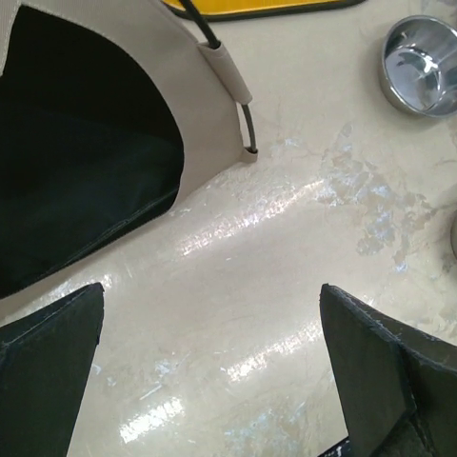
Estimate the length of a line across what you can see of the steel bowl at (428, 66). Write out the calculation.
Physical size ≈ 12.1 cm
Edge pixels: (419, 113), (439, 20)
Size in the image = √((439 - 419)² + (113 - 20)²) = 95 px
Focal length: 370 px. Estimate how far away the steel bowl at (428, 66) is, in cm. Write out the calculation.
Depth = focal length · physical size / size in the image = 370 · 12.1 / 95 = 47.1 cm
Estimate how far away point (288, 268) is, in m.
0.444
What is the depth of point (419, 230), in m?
0.485
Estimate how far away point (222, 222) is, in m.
0.436
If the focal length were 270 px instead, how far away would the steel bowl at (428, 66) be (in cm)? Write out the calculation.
Depth = focal length · physical size / size in the image = 270 · 12.1 / 95 = 34.4 cm
